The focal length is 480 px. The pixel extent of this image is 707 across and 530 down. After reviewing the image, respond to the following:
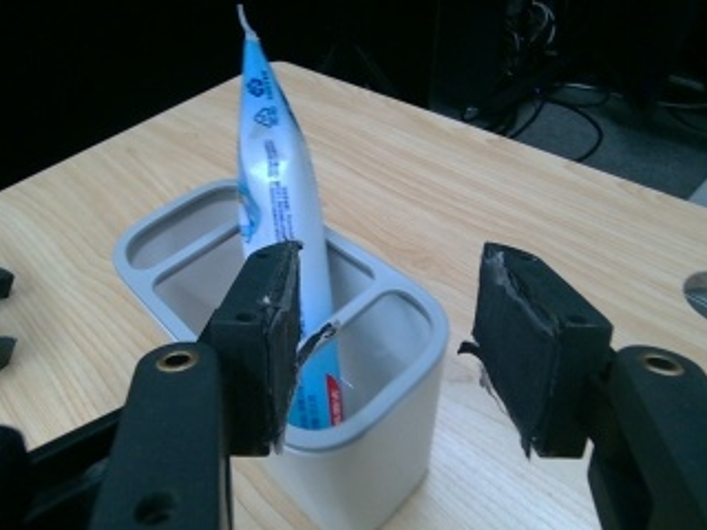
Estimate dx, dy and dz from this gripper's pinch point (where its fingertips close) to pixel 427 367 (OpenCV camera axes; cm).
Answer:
(1.6, 2.7, 4.3)

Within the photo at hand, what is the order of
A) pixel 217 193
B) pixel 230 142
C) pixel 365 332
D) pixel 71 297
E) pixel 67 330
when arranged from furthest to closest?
pixel 230 142, pixel 71 297, pixel 67 330, pixel 217 193, pixel 365 332

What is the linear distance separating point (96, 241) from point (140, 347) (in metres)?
0.129

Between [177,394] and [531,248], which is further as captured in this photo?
[531,248]

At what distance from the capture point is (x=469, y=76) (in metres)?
1.554

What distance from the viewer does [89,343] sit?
1.052ft

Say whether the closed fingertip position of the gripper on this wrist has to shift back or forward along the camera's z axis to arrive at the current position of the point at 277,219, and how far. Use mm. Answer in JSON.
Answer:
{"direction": "forward", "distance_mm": 70}

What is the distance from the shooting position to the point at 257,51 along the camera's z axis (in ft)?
0.525

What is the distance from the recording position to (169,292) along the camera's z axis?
206 mm

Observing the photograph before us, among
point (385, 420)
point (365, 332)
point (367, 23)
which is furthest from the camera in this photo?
point (367, 23)

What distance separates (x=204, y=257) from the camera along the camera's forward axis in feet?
0.700

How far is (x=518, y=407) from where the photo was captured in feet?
0.275

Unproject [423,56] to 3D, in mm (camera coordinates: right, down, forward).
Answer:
(242, -727, 1667)

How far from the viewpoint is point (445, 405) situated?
26.9 cm

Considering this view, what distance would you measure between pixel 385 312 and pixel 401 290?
0.017 metres

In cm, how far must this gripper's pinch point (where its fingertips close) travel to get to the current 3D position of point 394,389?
5.0

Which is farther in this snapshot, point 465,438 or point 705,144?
point 705,144

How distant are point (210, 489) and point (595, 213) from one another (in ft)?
1.251

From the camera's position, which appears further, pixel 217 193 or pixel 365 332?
pixel 217 193

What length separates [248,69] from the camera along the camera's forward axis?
162 millimetres

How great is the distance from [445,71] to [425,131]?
49.91 inches

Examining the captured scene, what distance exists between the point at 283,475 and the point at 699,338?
0.833ft

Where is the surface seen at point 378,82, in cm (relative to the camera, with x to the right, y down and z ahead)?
(8.3, -59.3, 155.9)

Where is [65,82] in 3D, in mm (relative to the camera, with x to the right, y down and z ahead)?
(-425, -269, 701)

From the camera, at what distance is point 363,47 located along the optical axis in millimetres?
1512

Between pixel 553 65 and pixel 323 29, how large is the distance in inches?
32.67

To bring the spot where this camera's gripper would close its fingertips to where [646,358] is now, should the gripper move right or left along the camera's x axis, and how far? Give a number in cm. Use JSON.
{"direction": "right", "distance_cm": 3.4}
